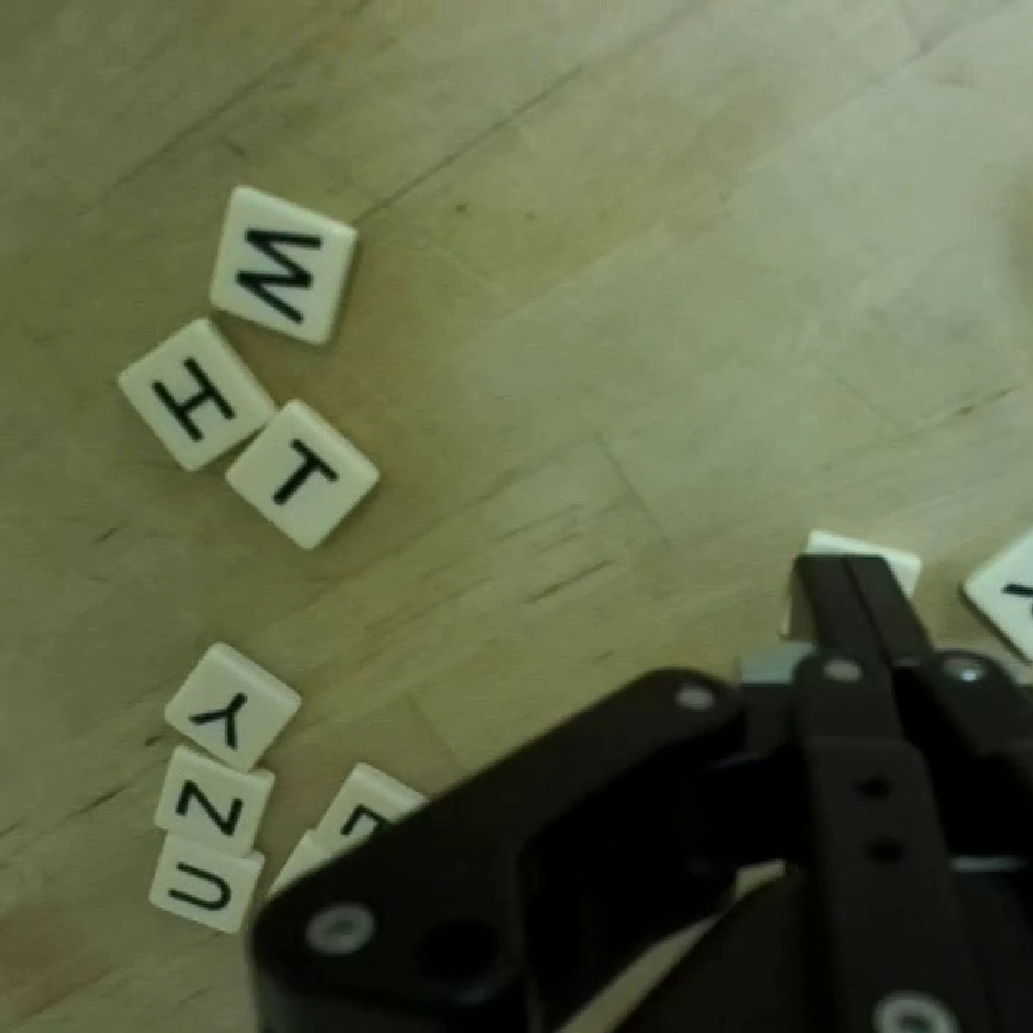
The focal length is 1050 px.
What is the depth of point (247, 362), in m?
0.169
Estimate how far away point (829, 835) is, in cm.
9.0
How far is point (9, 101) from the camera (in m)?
0.158
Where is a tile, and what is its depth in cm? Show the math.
Pixel: (303, 475)
Edge pixels: (259, 436), (346, 514)
Apparent size = sqrt((346 - 259)**2 + (514 - 436)**2) = 117 px
Physical size ~ 1.9 cm
Distance = focal length * physical size / apparent size = 1050 * 1.9 / 117 = 17.1 cm
